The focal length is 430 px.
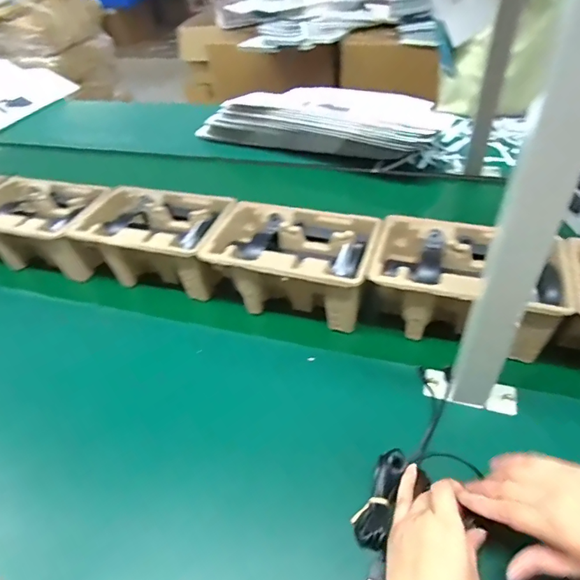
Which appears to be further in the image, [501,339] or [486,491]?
[501,339]

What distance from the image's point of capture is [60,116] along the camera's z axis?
54.05 inches

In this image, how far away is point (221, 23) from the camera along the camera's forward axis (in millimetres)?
1786

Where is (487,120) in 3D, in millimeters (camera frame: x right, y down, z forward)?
(372, -319, 817)

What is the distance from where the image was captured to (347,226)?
621 mm

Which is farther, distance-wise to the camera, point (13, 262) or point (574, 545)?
point (13, 262)

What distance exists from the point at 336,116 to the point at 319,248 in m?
0.449

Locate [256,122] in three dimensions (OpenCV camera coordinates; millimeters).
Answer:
(-80, -400, 1032)

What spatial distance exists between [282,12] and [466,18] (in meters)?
0.919

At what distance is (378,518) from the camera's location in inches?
16.20

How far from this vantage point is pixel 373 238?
1.922 feet

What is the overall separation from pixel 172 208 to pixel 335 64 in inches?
49.27

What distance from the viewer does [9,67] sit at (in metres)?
1.446

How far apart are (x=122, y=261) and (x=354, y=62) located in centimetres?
131.1

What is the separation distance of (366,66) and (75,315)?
1.367 m

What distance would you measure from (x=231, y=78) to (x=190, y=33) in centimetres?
65.6

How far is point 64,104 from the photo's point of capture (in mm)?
1413

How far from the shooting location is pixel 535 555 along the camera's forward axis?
339 mm

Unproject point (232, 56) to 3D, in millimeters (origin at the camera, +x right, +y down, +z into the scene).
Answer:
(-235, -950, 1761)

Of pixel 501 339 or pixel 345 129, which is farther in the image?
pixel 345 129

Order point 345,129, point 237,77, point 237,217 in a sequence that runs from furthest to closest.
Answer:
1. point 237,77
2. point 345,129
3. point 237,217

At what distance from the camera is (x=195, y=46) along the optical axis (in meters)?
2.281

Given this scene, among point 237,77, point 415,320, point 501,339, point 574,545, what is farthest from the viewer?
point 237,77
